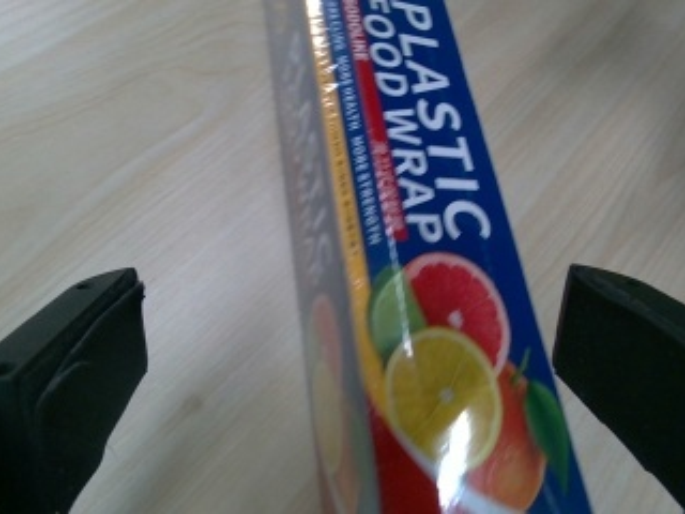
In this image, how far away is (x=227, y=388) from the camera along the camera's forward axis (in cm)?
14.8

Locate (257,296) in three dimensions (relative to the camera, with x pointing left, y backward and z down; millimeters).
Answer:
(30, -162, 14)

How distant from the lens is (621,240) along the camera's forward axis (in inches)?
8.59

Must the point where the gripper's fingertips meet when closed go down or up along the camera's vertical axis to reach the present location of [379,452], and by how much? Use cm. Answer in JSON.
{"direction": "down", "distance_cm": 3.3}

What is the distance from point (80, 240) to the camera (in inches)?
5.96

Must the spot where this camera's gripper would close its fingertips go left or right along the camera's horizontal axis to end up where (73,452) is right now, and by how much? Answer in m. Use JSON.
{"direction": "left", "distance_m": 0.040}

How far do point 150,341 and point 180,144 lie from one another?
0.076 metres

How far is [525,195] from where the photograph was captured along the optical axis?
0.697ft

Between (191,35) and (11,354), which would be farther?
(191,35)

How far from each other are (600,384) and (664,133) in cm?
22.4

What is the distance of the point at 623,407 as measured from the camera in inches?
3.20

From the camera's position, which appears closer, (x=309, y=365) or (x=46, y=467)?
(x=46, y=467)

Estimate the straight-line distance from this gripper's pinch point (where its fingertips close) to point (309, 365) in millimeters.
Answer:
53

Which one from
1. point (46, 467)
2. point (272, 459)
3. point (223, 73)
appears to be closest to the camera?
point (46, 467)

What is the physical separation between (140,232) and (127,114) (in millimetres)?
50

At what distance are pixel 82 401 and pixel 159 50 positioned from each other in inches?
6.52

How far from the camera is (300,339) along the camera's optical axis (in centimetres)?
16.1

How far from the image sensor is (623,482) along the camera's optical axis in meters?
0.175

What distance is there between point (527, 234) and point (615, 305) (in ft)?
0.423

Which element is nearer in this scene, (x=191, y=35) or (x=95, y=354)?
(x=95, y=354)

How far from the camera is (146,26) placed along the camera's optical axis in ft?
0.623

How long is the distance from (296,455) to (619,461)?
121 mm

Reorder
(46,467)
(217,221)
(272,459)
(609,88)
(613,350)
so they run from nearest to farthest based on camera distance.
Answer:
(46,467) < (613,350) < (272,459) < (217,221) < (609,88)

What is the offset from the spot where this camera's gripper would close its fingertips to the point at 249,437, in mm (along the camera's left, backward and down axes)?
(30, -31, 50)

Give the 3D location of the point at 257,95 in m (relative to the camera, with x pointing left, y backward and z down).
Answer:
(0.036, -0.193, -0.068)

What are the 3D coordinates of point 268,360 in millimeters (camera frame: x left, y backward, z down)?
(25, -155, 35)

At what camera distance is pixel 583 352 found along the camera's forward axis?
0.293ft
